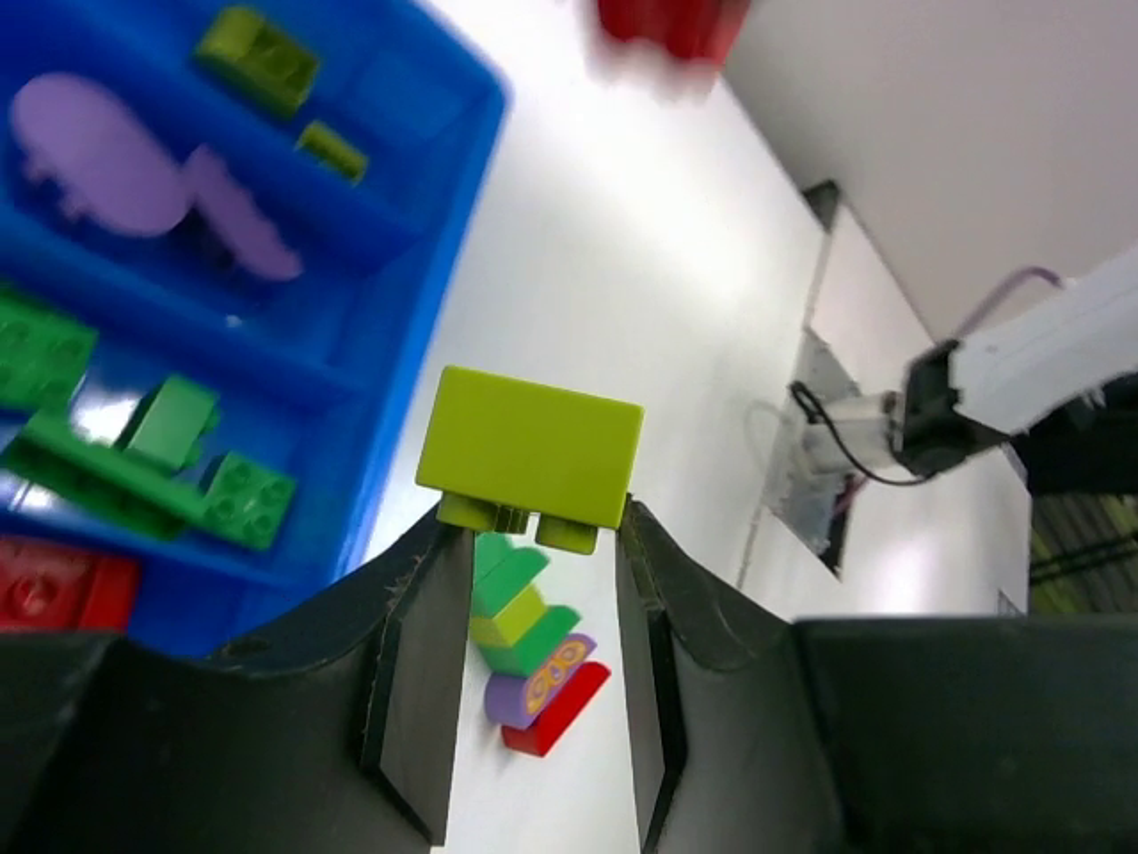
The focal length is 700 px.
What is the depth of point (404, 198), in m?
0.364
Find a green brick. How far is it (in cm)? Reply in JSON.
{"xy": [246, 497], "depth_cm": 28.5}
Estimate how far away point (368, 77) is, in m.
0.344
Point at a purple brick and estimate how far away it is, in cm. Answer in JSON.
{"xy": [516, 701], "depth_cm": 35.7}
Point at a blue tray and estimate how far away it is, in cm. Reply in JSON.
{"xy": [310, 365], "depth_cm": 27.6}
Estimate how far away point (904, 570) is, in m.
0.729
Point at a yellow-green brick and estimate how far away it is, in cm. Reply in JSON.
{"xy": [520, 445], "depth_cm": 10.5}
